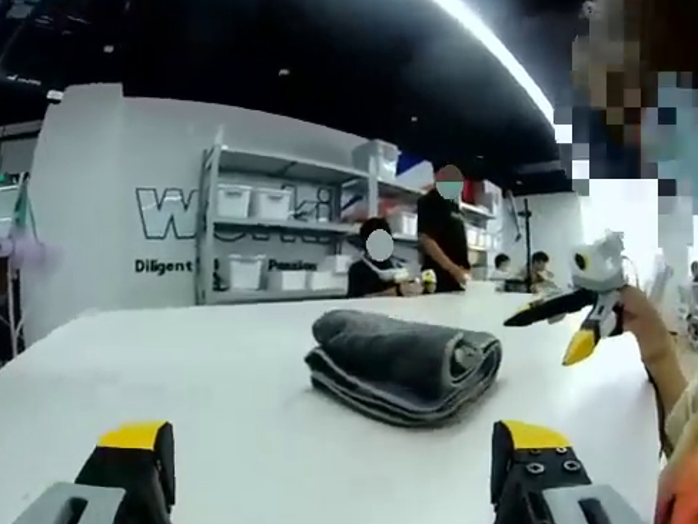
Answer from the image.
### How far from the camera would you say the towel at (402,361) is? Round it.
25cm.

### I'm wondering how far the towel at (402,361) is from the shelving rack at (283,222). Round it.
219cm.

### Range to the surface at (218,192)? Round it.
206cm.

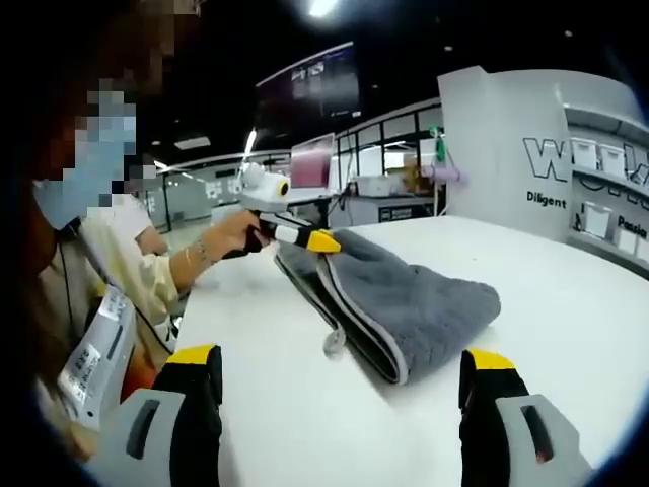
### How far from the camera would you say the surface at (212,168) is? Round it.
508cm.

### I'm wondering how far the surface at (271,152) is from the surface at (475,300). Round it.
639cm.

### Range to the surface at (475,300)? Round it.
21cm.

